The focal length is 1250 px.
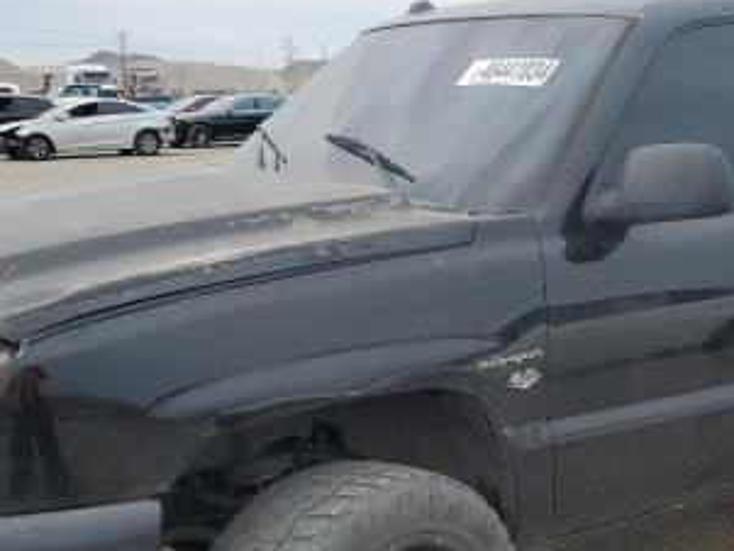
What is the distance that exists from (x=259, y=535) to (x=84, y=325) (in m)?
0.56

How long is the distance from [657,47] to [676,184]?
0.58m

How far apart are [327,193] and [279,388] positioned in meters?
0.83

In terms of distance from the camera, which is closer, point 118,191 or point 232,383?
point 232,383

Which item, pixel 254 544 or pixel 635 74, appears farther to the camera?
pixel 635 74

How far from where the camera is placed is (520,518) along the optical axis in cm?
309

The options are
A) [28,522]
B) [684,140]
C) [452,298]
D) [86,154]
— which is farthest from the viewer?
[86,154]

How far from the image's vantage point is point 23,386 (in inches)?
95.0

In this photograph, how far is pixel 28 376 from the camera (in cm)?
242

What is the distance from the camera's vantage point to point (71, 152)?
91.7 ft

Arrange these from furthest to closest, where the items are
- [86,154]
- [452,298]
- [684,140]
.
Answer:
[86,154]
[684,140]
[452,298]

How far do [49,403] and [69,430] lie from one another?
0.06m

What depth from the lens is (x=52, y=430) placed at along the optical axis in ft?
7.96

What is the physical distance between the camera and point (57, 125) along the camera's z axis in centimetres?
2738

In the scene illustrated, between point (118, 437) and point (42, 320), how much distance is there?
0.26 metres

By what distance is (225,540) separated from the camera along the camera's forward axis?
106 inches

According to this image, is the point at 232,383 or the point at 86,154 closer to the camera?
the point at 232,383

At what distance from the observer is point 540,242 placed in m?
3.04

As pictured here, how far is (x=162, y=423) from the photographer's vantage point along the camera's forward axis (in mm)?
2502

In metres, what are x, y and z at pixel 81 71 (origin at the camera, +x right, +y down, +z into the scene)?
(-11.64, -8.29, 54.53)

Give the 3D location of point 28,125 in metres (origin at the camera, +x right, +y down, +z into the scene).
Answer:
(-6.83, -2.99, 26.89)

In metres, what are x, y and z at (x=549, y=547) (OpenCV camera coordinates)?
(0.48, 0.72, 3.25)

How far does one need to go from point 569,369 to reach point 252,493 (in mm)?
822
